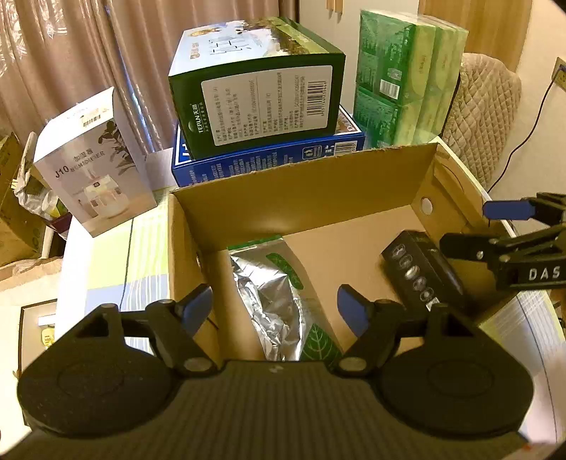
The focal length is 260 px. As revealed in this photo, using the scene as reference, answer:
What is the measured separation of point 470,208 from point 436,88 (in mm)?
247

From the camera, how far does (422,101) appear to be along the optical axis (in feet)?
1.191

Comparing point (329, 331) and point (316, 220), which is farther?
point (316, 220)

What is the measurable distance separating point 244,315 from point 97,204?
0.272 metres

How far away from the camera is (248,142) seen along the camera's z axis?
324mm

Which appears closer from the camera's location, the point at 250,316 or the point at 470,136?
the point at 250,316

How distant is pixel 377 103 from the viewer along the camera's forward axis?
36.1 cm

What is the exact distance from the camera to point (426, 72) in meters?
0.313

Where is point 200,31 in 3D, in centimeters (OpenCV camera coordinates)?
(-14.0, -34.1, 34.4)

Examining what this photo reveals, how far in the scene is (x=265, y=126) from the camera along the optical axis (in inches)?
12.24

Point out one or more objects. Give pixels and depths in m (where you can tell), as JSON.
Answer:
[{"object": "open cardboard box", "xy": [301, 191], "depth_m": 0.295}, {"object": "green carton", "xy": [262, 92], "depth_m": 0.271}, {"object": "green tissue multipack", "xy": [407, 78], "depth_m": 0.301}, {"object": "silver foil pouch", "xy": [262, 280], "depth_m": 0.284}, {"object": "black FLYCO box", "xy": [414, 273], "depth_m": 0.278}, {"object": "flat blue box", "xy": [269, 163]}]

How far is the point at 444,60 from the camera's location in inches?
12.35

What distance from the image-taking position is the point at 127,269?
336 millimetres

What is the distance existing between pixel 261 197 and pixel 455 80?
478 millimetres

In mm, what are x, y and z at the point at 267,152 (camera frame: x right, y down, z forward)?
(-21, -103, 340)

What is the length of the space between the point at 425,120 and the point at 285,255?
0.362 meters

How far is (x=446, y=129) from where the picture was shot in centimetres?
54.7

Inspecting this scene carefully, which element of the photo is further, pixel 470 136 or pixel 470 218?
pixel 470 136
